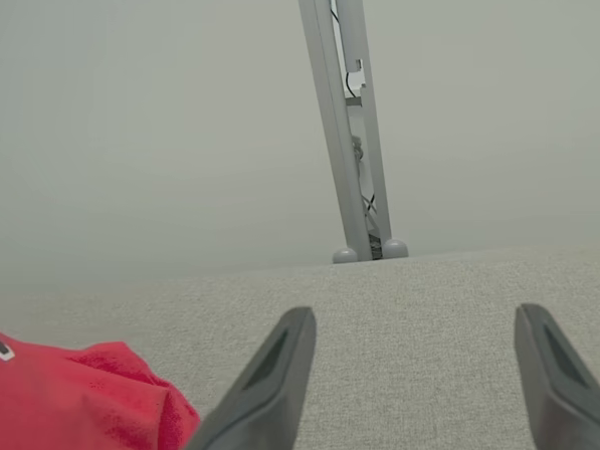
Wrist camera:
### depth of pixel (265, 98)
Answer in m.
0.700

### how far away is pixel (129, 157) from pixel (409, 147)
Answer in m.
0.387

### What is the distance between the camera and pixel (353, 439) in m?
0.254

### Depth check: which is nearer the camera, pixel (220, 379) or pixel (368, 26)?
pixel (220, 379)

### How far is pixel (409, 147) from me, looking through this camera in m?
0.700

